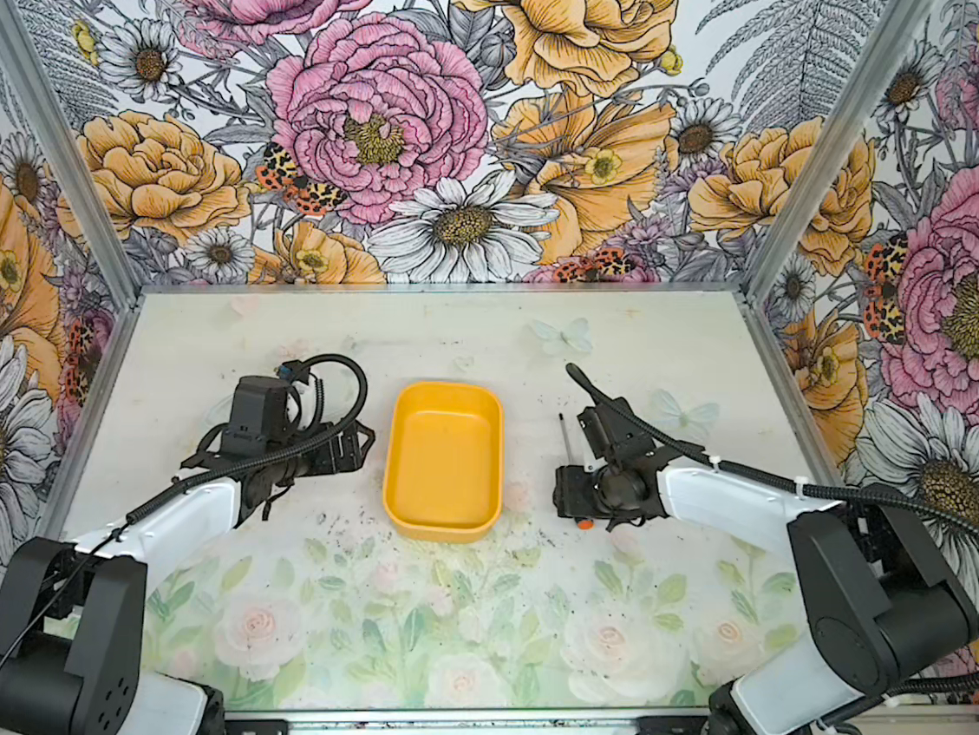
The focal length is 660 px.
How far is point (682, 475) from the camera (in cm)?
64.5
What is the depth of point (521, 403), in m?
1.08
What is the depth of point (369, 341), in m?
1.16
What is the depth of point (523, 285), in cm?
129.6
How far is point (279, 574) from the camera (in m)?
0.90
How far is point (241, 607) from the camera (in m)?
0.87
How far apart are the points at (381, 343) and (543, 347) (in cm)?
28.4
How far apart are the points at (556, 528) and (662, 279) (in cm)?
58.9
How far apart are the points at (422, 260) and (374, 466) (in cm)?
42.6
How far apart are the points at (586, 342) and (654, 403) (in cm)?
16.3
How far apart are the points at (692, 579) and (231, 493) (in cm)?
63.0
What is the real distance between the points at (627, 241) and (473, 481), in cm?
54.9
